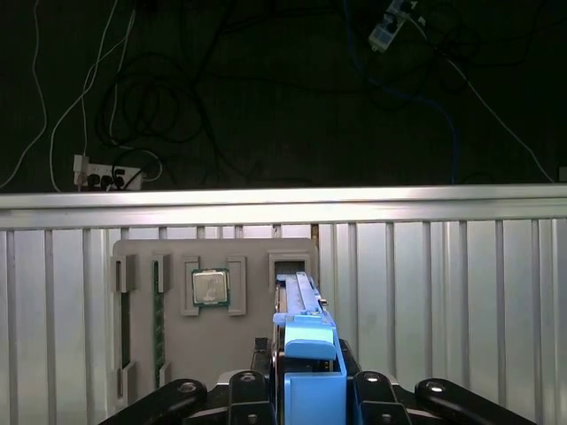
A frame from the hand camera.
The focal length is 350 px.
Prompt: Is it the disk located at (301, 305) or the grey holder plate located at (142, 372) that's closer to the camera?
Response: disk

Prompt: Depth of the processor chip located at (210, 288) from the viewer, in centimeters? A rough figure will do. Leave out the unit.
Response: 35

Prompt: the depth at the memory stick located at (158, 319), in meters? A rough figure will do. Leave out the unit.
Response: 0.34

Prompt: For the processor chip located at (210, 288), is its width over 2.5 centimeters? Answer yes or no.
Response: Yes.

